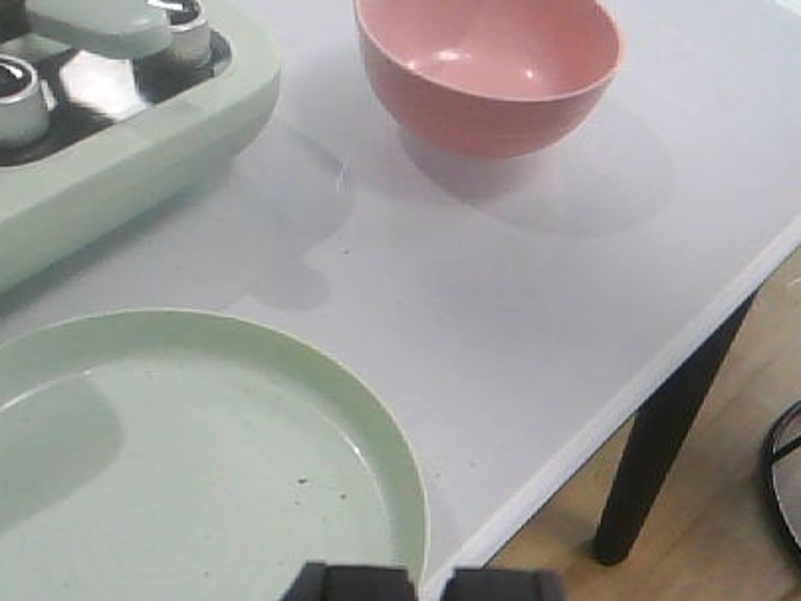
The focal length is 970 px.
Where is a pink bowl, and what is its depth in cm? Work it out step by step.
Position in the image: (490, 68)
Endpoints: (365, 70), (615, 70)
Apparent span = 615 − 365 = 250 px
Real span ≈ 13.1 cm
Depth = focal length × real span ÷ apparent span = 970 × 13.1 ÷ 250 = 50.8 cm
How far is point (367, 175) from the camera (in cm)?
48.8
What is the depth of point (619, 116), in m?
0.554
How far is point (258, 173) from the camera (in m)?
0.475
